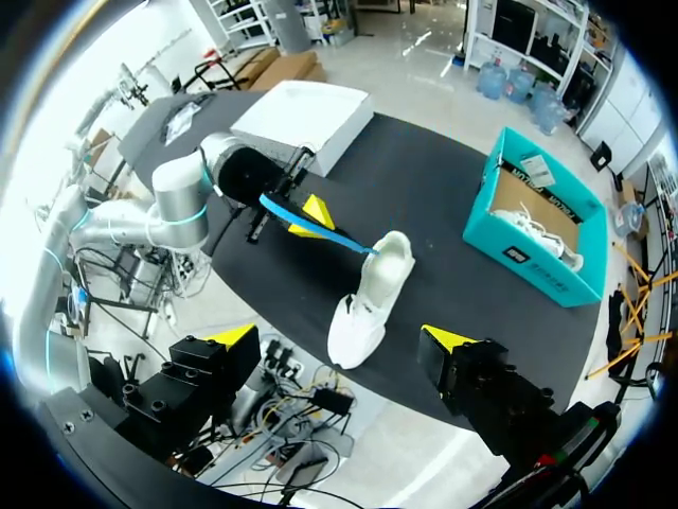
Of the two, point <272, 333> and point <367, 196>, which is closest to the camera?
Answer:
point <367, 196>
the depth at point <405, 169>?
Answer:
approximately 56.3 cm
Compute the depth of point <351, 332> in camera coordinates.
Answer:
approximately 39.6 cm
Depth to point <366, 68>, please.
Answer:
approximately 193.1 cm
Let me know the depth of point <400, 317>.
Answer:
approximately 46.2 cm
